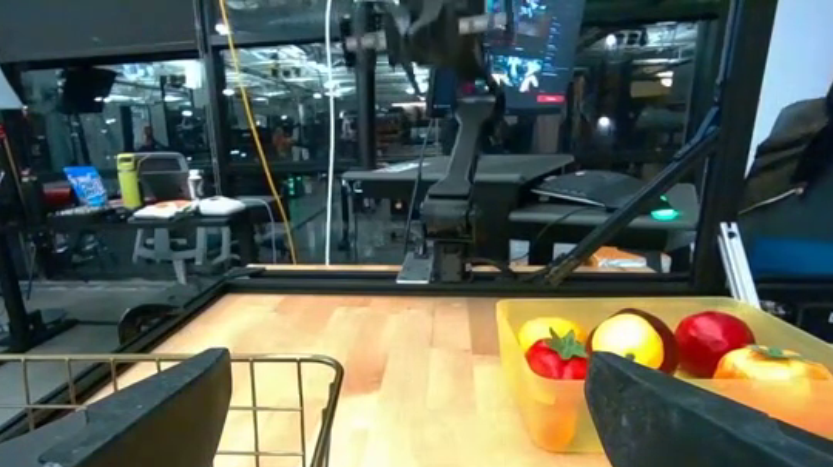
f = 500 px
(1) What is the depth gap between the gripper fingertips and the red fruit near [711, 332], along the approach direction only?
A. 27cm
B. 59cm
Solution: A
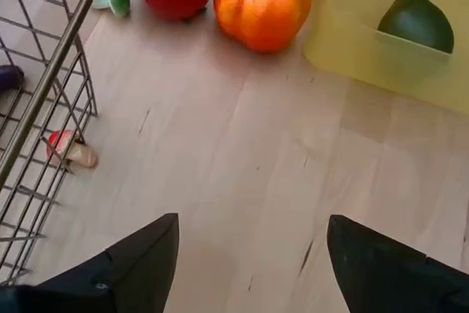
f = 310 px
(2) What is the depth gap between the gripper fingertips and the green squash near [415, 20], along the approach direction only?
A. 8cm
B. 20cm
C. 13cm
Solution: B
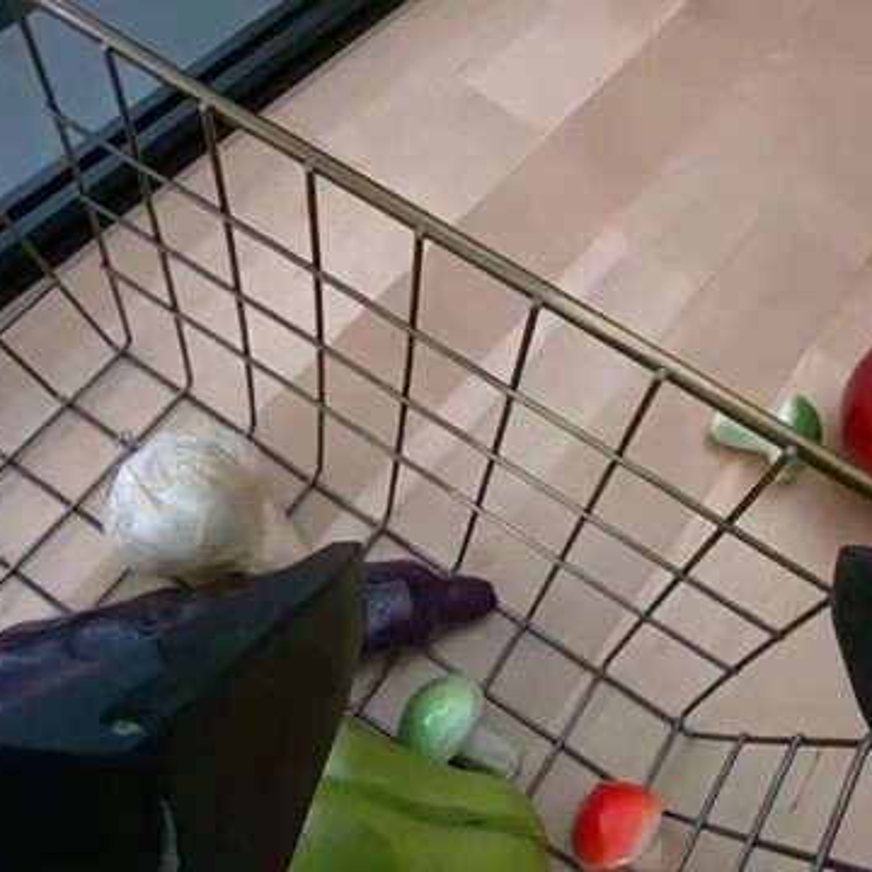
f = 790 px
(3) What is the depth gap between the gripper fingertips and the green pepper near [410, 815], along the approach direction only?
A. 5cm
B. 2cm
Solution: A
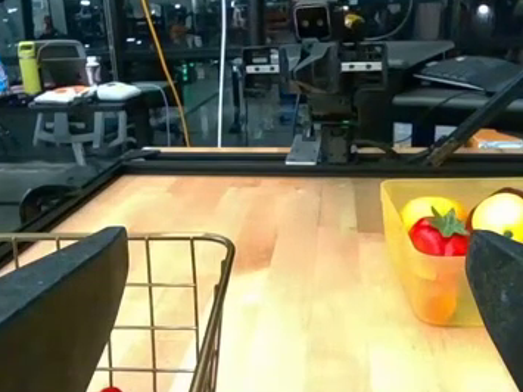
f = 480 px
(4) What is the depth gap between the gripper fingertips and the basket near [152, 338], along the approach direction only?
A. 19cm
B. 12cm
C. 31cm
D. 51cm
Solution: A
